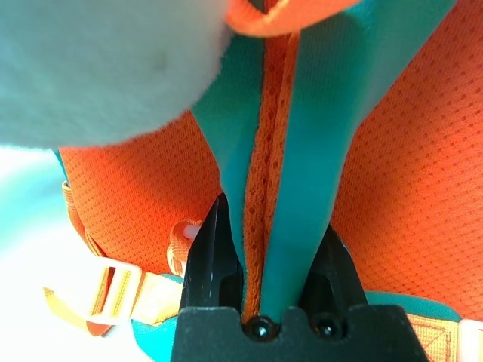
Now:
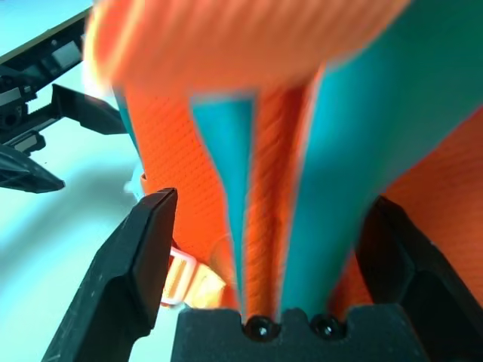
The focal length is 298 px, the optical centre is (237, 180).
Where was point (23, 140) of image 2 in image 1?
out of view
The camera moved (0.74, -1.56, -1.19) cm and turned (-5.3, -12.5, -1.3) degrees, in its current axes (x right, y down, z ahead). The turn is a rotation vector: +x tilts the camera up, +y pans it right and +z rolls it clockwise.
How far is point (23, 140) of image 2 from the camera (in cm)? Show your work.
Same point in image 1: out of view, so can't triangulate
Depth by eye ≈ 22.4 cm
